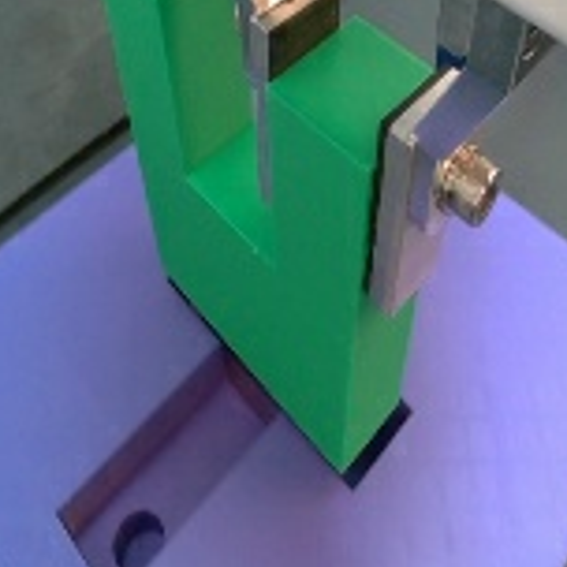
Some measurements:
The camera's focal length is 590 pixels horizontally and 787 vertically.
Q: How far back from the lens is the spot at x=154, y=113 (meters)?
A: 0.187 meters
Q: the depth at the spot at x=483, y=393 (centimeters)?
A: 21.5 centimeters
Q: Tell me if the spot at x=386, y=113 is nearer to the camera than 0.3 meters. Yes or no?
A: yes
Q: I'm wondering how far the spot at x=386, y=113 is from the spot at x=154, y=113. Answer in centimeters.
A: 8.7 centimeters
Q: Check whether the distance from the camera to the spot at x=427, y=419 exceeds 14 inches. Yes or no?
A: no
